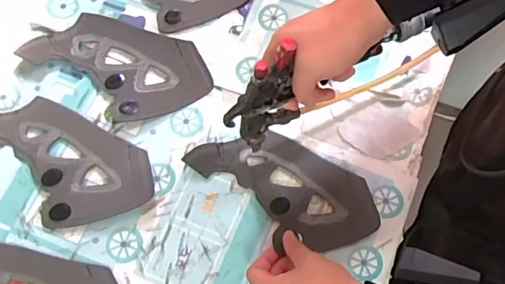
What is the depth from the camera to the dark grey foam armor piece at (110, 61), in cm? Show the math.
Edges: (25, 43), (204, 97)
Physical span across the line of sight ≈ 23.1 cm
Span in pixels = √((204 − 25)² + (97 − 43)²) = 187 px
Focal length ≈ 450 px
Distance from the camera = focal length × physical span ÷ span in pixels = 450 × 23.1 ÷ 187 = 55.6 cm
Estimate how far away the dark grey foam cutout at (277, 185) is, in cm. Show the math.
Edges: (183, 158), (379, 227)
Physical span across the line of sight ≈ 24.5 cm
Span in pixels = √((379 − 183)² + (227 − 158)²) = 208 px
Distance from the camera = focal length × physical span ÷ span in pixels = 450 × 24.5 ÷ 208 = 53.0 cm
